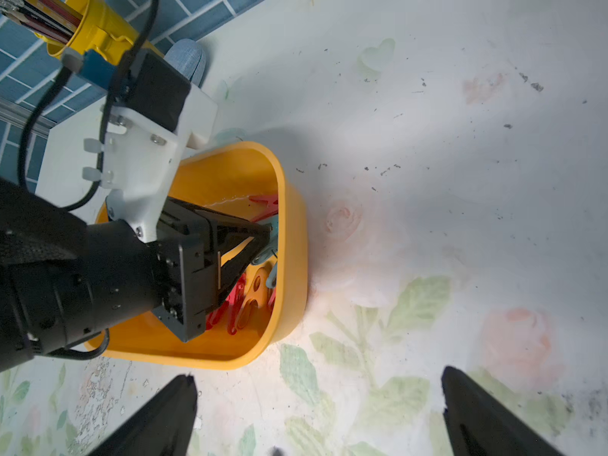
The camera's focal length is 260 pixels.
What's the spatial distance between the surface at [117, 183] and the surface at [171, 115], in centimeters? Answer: 4.4 cm
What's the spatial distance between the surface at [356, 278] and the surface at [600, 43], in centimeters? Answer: 23.3 cm
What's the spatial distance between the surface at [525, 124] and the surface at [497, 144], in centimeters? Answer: 2.2 cm
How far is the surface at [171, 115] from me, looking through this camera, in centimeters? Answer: 14.4 cm
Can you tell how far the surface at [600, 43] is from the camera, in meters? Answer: 0.179 m
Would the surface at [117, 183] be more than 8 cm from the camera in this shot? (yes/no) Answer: Yes
